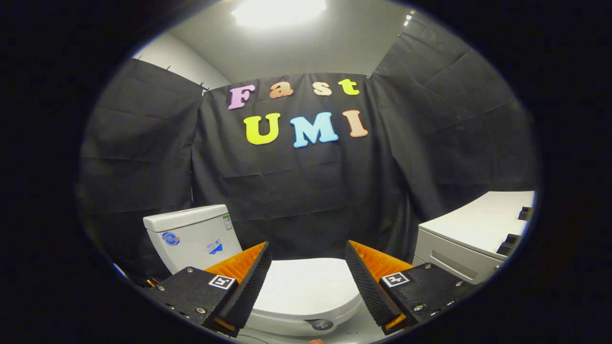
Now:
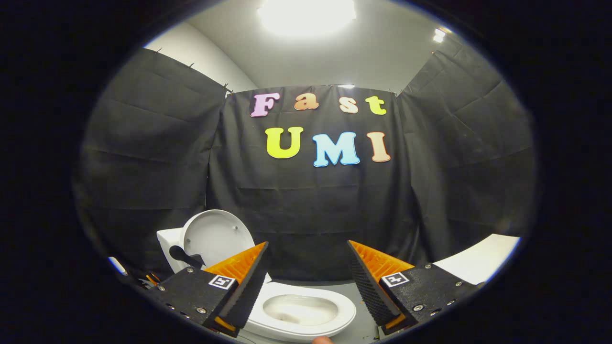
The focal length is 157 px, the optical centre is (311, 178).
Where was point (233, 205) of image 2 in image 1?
[219, 195]
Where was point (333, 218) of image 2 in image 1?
[320, 196]
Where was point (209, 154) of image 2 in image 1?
[190, 149]
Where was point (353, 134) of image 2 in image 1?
[328, 114]
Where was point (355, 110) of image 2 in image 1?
[328, 92]
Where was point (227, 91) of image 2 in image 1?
[203, 89]
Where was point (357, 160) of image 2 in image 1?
[336, 137]
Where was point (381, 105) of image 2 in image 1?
[354, 86]
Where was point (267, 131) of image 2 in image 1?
[246, 120]
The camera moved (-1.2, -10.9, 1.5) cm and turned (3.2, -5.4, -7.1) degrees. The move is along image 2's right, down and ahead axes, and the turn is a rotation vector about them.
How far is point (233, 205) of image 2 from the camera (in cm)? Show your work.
In image 1: (219, 195)
Lens distortion: too large to triangulate
Estimated depth ≈ 114.6 cm
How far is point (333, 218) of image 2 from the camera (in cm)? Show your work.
In image 1: (320, 196)
Lens distortion: too large to triangulate
Estimated depth ≈ 113.8 cm
